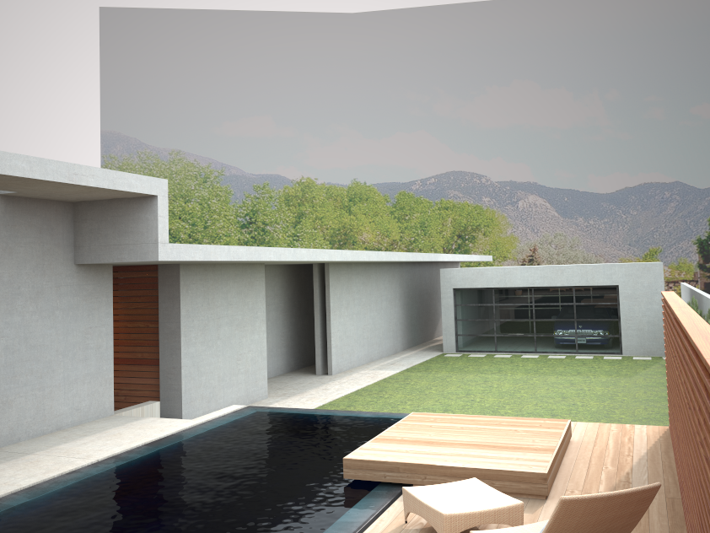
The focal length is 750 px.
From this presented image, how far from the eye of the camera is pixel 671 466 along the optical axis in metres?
8.04

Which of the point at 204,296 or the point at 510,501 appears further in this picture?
the point at 204,296

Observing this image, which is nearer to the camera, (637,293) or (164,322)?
(164,322)

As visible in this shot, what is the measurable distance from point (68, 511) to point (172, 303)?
6761 mm

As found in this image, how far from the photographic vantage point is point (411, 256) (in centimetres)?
2197

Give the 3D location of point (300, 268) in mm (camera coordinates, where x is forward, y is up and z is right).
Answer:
(21801, -58, -1595)

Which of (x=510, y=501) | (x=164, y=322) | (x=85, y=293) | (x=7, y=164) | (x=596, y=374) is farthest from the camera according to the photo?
(x=596, y=374)

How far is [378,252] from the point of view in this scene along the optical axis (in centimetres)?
1921

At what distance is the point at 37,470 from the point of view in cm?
843

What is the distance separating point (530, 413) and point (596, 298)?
1035cm

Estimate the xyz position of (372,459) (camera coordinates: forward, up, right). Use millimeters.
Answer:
(7629, -1928, 169)

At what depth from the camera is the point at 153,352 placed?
13960 mm

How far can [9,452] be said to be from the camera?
931 centimetres

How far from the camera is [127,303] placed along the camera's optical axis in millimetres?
14145

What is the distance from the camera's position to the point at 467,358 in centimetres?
2351

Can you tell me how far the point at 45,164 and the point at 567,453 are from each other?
6.78m

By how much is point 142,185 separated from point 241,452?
12.4 ft

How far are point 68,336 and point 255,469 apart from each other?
4098 millimetres

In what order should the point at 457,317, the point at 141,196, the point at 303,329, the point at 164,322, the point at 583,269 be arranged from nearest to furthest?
the point at 141,196 < the point at 164,322 < the point at 303,329 < the point at 583,269 < the point at 457,317

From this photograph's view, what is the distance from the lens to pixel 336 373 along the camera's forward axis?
66.5ft

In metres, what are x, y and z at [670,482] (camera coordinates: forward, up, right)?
(7.46, -2.08, 3.04)

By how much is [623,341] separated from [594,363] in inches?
83.3

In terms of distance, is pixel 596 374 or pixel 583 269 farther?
pixel 583 269
